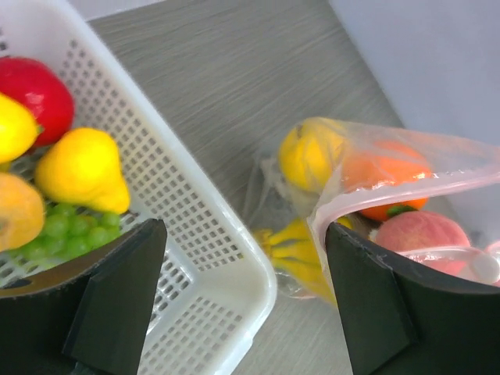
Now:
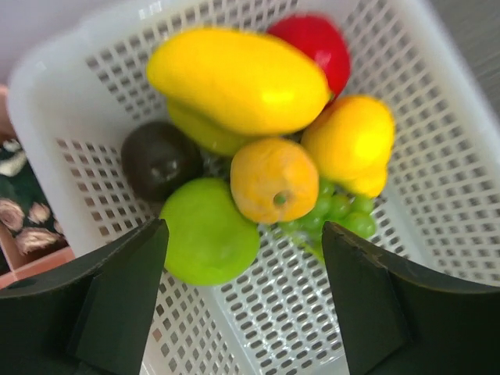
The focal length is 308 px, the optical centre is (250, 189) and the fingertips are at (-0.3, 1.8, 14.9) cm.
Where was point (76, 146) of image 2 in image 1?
out of view
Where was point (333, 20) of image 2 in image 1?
[47, 66]
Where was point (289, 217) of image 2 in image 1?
[16, 240]
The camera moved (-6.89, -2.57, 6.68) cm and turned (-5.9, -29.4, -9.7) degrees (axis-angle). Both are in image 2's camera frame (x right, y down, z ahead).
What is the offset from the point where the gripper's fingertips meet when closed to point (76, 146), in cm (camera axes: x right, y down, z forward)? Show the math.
Same point in image 1: out of view, so can't triangulate
Depth by eye ≈ 20.5 cm
Right of the camera = (x − centre x) × depth / focal length = (76 − 250) × 20.5 / 308 = -11.6 cm
Down from the camera = (y − centre y) × depth / focal length = (146 − 189) × 20.5 / 308 = -2.9 cm
Offset = (right, down, depth) − fingertips = (-11.6, -2.9, 20.5) − (-0.3, 1.8, 14.9) = (-11.3, -4.7, 5.6) cm
If I closed now, would that point be between the fingertips? no
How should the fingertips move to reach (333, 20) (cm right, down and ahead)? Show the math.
Same point in image 1: (47, 66)
Lens distortion: small
Without the rotation = (47, 66) rotated by (5.9, 29.4, 9.7) degrees = (246, 33)
Parallax in x = 246 − 333 = -87 px
Pixels from centre = 246 − 250 = -4 px
Depth = (focal length × move right − pixels from centre × move ahead) / parallax = (308 × (-6.89) − (-4) × 6.68) / (-87) = (-2122.12 − (-26.72)) / (-87) = -2095.4 / (-87) = 24.1 cm
Right of the camera = (x − centre x) × depth / focal length = (333 − 250) × 24.1 / 308 = 6.5 cm
Down from the camera = (y − centre y) × depth / focal length = (20 − 189) × 24.1 / 308 = -13.2 cm
Offset = (right, down, depth) − fingertips = (6.5, -13.2, 24.1) − (-0.3, 1.8, 14.9) = (6.8, -15.0, 9.2) cm
If I closed now, would that point be between the fingertips? no
